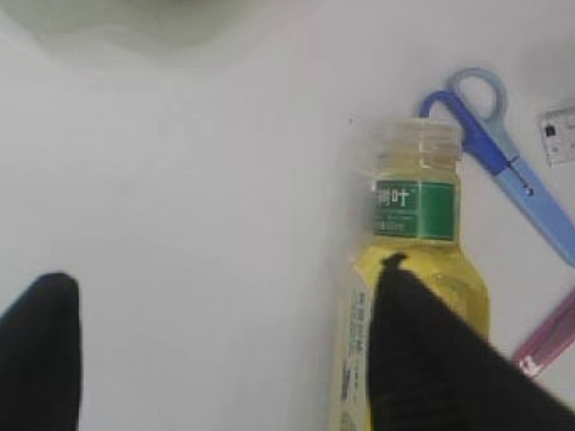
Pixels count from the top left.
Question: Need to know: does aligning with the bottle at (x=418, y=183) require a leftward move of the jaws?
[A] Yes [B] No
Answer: B

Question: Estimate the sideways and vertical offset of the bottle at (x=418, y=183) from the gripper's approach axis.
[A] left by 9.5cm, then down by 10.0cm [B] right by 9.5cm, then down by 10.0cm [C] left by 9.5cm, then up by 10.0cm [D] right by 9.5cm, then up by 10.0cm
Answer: B

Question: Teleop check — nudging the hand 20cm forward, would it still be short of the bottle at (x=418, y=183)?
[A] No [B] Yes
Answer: B

